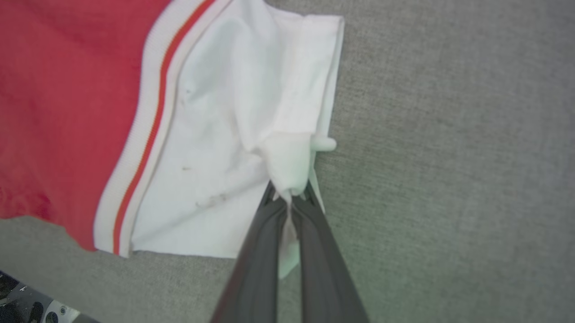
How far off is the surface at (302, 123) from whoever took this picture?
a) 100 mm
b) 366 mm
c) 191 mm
a

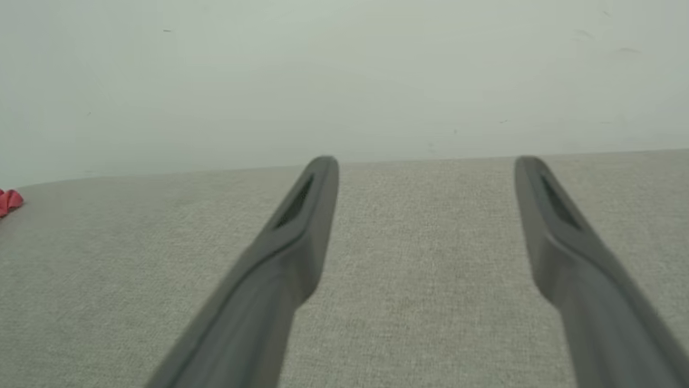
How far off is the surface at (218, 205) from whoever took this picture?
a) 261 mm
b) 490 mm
b

